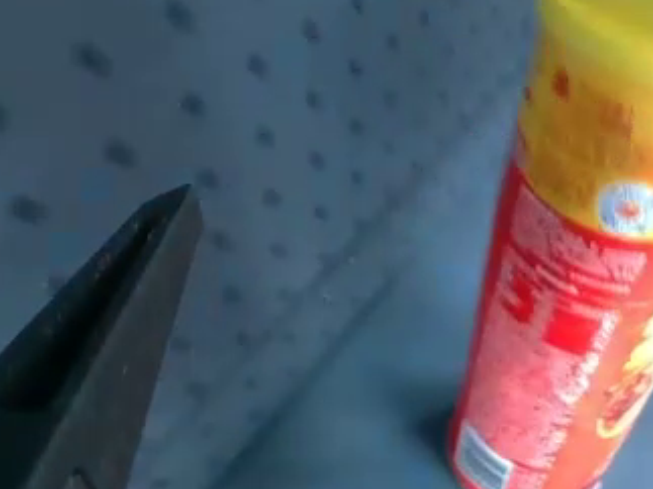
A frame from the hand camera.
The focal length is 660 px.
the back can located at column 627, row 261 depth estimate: 14 cm
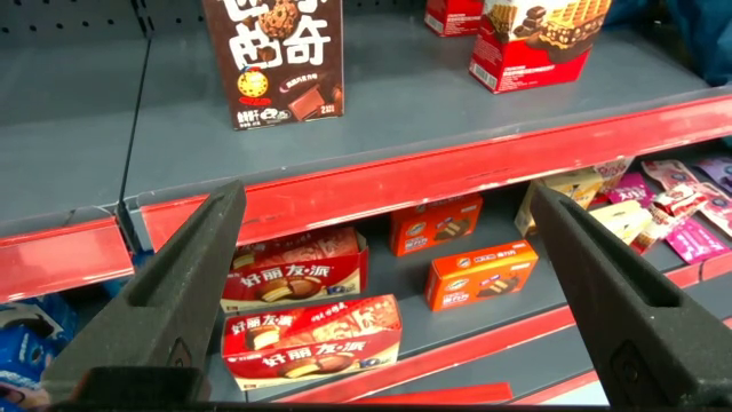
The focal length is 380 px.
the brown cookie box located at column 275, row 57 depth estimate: 27 cm
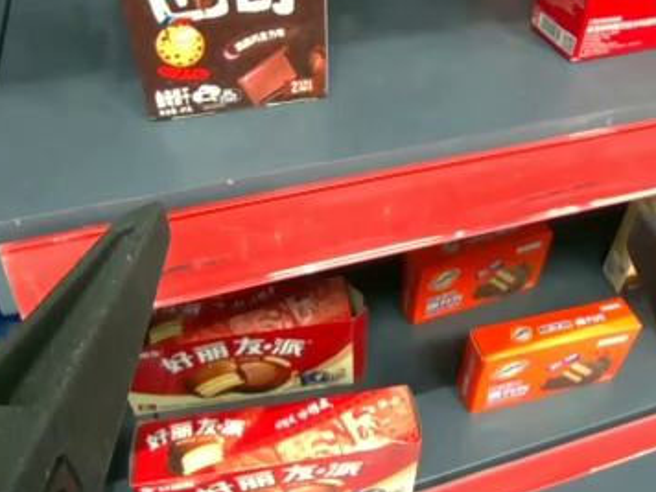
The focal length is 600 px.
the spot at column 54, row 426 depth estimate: 8 cm
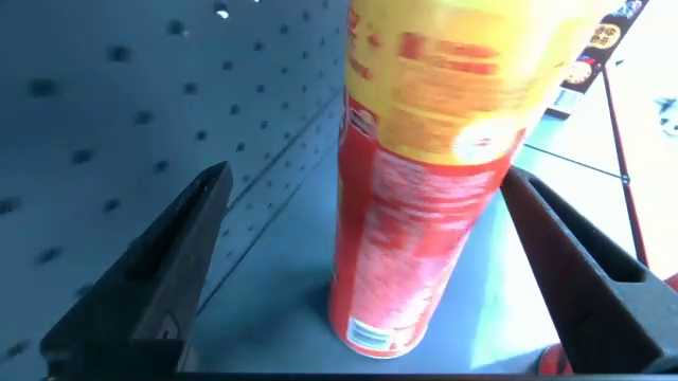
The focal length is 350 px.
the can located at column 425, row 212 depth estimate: 10 cm
